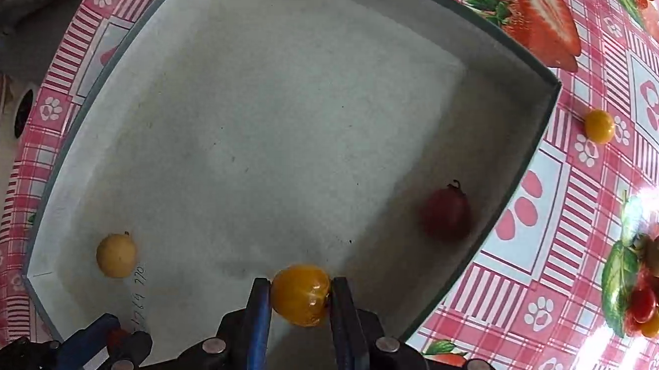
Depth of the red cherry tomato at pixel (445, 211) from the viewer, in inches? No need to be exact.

I'd say 5 inches.

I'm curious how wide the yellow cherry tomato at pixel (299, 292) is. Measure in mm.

Just about 21 millimetres.

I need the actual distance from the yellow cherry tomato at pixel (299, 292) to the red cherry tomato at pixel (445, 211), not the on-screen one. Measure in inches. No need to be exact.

Best guess: 3 inches.

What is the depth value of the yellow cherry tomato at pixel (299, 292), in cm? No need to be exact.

The depth is 11 centimetres.

